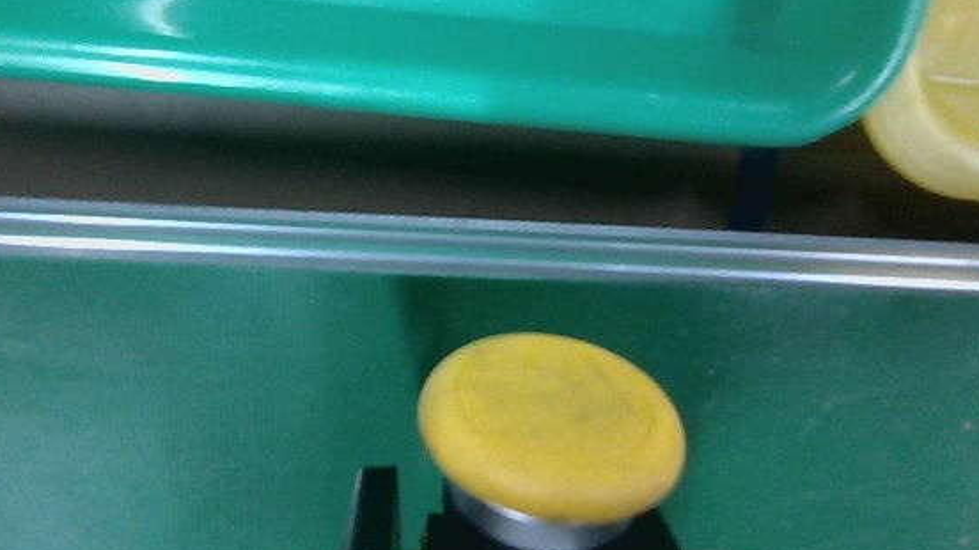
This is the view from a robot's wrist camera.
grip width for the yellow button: 4 cm
